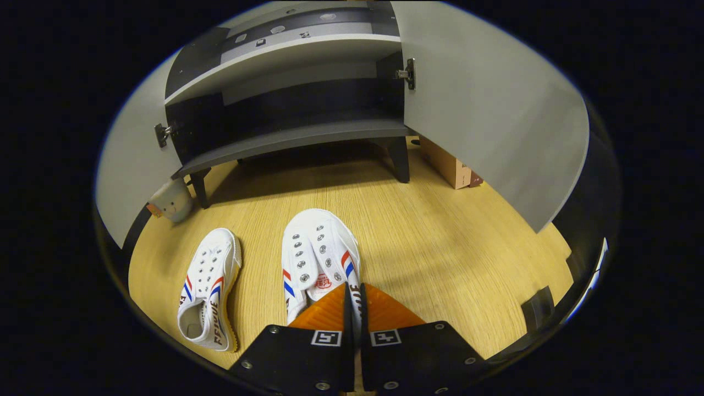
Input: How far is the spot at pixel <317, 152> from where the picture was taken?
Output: 50.5 cm.
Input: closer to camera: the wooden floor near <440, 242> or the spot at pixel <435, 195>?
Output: The wooden floor near <440, 242>.
